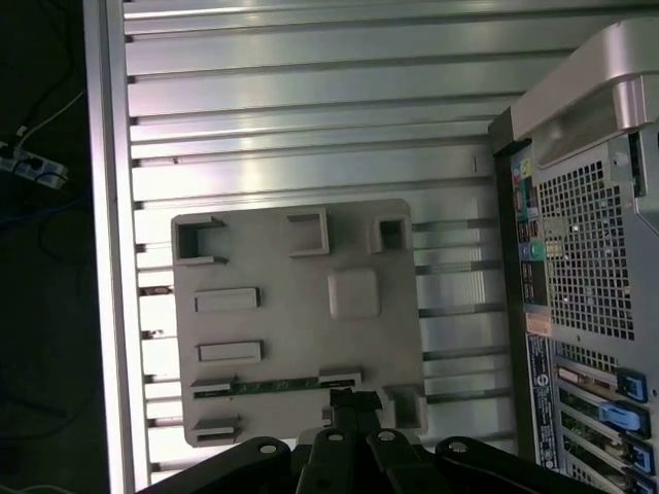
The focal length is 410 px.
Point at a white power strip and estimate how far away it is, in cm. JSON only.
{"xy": [26, 170], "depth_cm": 117.9}
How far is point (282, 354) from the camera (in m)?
0.365
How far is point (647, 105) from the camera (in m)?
0.217
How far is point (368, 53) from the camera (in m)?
0.385
